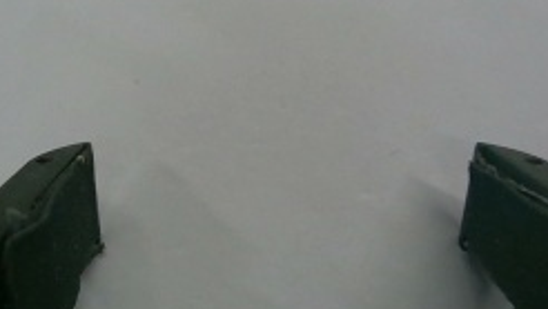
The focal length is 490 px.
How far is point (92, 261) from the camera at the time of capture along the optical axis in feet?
0.335

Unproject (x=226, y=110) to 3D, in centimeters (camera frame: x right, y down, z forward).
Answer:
(-1.2, -1.1, 12.1)

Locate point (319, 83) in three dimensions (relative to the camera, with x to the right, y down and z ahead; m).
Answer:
(0.012, -0.019, 0.126)

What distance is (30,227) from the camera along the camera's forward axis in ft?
0.207

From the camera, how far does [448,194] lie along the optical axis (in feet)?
0.377

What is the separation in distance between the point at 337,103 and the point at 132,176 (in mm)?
54

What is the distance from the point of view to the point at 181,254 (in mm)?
104

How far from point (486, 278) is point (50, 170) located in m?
0.090

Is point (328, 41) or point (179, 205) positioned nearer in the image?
point (179, 205)

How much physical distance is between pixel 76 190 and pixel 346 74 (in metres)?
0.076

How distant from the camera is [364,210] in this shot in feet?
0.366

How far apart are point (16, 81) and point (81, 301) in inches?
2.41

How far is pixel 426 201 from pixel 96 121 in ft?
0.266

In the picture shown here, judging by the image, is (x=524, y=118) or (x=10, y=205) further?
(x=524, y=118)

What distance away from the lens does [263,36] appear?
0.132m

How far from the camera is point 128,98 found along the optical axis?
4.75 inches

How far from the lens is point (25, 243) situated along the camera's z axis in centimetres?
6.2

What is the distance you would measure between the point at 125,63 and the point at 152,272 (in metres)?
0.056

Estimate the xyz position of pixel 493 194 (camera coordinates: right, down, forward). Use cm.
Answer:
(3.7, 0.7, 8.4)

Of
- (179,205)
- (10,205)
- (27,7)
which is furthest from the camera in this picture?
(27,7)

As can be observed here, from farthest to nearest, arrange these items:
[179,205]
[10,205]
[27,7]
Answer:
[27,7] > [179,205] > [10,205]

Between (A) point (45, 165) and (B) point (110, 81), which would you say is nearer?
(A) point (45, 165)

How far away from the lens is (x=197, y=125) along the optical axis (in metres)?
0.118
